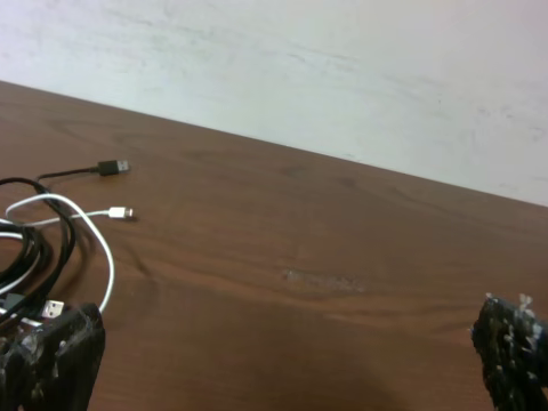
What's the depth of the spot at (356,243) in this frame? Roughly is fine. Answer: Around 0.42 metres.
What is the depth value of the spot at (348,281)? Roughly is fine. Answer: Around 0.37 metres.
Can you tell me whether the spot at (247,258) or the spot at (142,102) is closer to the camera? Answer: The spot at (247,258).
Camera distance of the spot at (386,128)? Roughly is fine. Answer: Around 0.59 metres.
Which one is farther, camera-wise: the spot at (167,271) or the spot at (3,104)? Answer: The spot at (3,104).
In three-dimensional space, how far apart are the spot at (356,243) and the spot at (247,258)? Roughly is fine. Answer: Around 0.13 metres.
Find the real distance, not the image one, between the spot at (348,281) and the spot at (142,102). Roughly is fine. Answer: Around 0.44 metres.
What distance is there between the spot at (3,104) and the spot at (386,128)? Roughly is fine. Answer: Around 0.57 metres.
